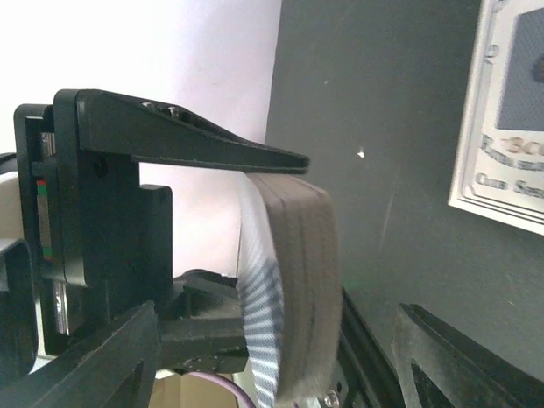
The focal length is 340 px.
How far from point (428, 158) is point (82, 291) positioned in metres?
0.183

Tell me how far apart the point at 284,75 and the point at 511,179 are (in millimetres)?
334

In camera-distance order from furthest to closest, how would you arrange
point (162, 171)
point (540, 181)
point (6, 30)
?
point (162, 171) > point (6, 30) > point (540, 181)

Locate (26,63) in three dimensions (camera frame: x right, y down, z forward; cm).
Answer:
(-32.9, -18.9, 44.9)

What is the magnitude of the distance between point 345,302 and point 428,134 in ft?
0.520

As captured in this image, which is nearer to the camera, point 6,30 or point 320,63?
point 320,63

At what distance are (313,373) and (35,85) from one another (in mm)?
547

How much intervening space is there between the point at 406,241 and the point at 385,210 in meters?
0.029

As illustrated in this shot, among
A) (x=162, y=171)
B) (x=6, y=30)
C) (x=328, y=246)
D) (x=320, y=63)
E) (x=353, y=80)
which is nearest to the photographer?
(x=328, y=246)

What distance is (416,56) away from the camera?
20.0 cm

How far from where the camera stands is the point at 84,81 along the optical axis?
0.476 meters

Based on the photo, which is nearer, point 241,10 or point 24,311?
point 24,311

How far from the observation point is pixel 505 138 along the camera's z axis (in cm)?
12.9

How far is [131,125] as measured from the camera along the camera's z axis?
4.48 inches

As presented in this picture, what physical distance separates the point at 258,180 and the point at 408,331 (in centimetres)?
5.9

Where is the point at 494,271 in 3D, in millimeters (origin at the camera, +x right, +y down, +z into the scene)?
(101, 31, 156)

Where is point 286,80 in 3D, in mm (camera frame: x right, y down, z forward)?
(18, -147, 408)

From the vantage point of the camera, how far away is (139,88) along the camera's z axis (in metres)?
0.496

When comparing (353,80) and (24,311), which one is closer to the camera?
(24,311)

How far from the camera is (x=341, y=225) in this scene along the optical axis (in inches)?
11.55

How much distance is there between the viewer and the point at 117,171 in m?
0.128

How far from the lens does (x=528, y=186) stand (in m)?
0.121

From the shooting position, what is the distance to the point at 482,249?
0.162 meters
